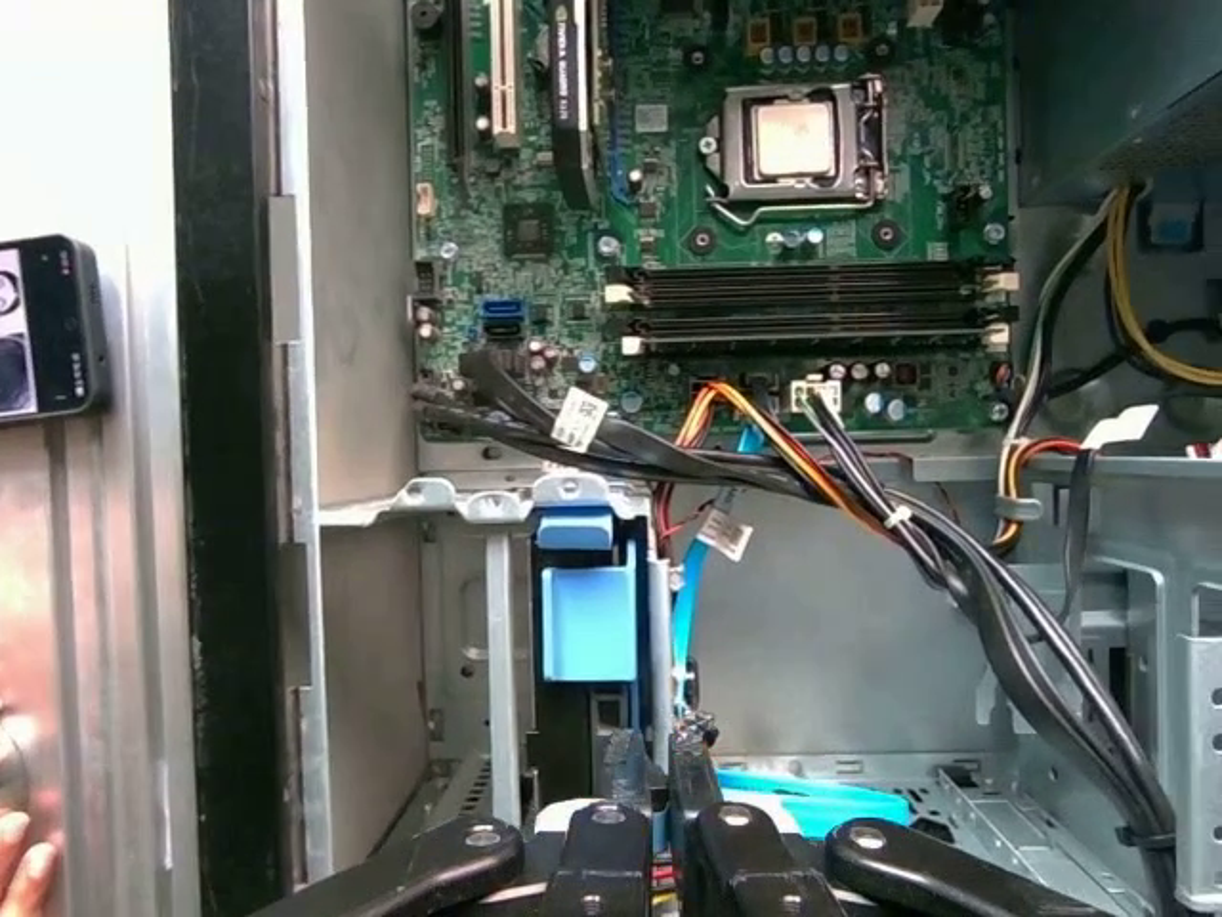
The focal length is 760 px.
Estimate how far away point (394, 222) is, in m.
0.297
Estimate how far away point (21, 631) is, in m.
0.342
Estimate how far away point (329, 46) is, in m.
0.239
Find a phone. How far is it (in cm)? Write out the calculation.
Position in the image: (52, 335)
Edges: (55, 235), (55, 415)
Span in the image = 415 − 235 = 180 px
Real span ≈ 7.8 cm
Depth = focal length × real span / span in the image = 760 × 7.8 / 180 = 32.9 cm
